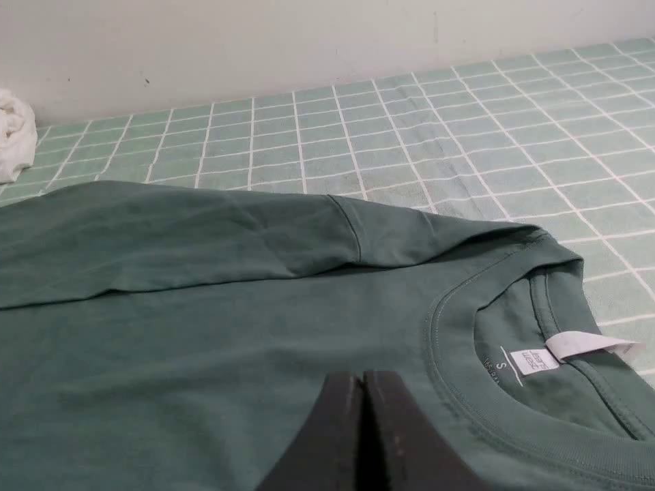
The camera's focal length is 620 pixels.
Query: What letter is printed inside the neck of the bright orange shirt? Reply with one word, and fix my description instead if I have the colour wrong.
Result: Green
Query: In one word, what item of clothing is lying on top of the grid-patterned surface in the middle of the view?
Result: Shirt
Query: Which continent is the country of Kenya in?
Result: Kenya is in Africa.
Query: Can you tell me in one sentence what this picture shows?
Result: A dark green shirt with a size label inside its neckline lies on a pale green surface with a white grid pattern, with dark gripper fingers at the bottom edge.
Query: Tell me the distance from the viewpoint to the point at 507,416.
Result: about 0.297 m
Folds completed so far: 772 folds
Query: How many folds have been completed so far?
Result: 772 folds
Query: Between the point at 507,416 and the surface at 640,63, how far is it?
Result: about 0.563 m
